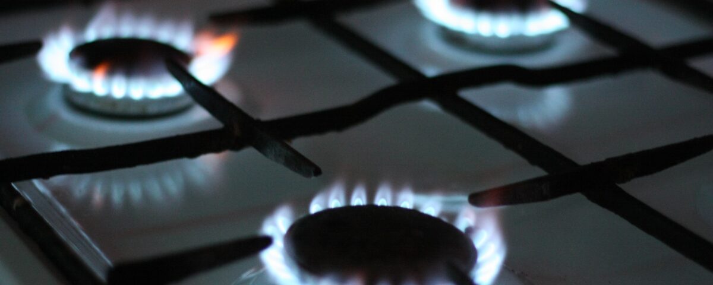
Could you check if the gas flame ring at x=125, y=83 is closer to the camera than 100 centimetres?
yes
Could you check if the spot at pixel x=248, y=134 is closer to the camera than 30 centimetres?
no
Could you check if the spot at pixel x=712, y=13 is closer to the camera than 50 centimetres?
no
Could you check if the spot at pixel x=251, y=129 is closer to the camera than 40 centimetres?
no
Could you check if the spot at pixel x=39, y=94 is closer to the camera than 160 centimetres?
yes
